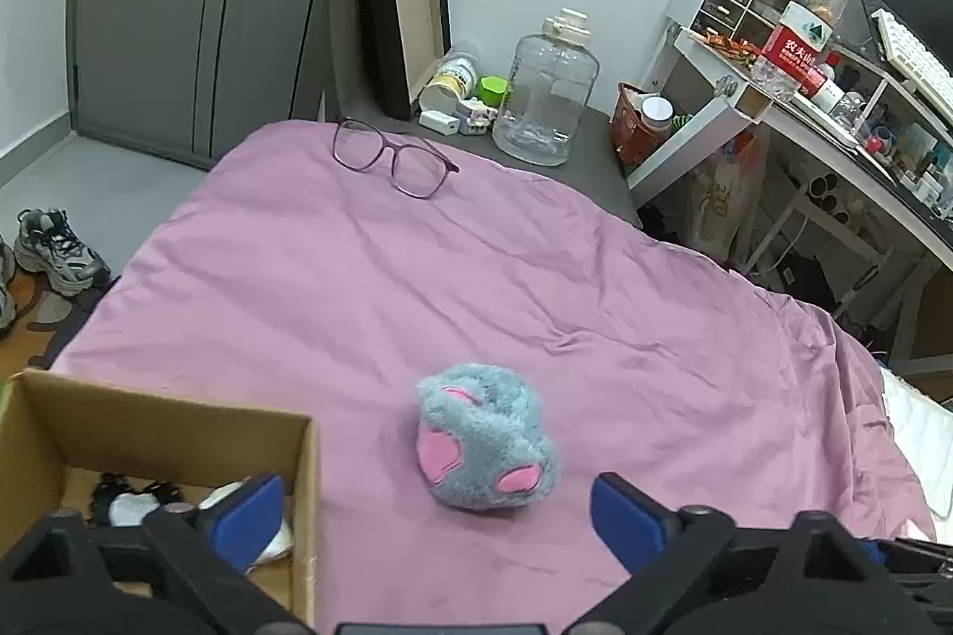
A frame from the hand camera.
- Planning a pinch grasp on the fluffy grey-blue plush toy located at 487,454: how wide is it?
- 7.8 cm
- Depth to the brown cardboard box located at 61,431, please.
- 23.1 cm
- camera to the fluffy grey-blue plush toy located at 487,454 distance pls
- 29.6 cm
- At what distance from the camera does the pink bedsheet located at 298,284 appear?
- 40.8 cm
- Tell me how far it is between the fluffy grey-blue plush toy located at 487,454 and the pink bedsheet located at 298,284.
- 20.8 cm
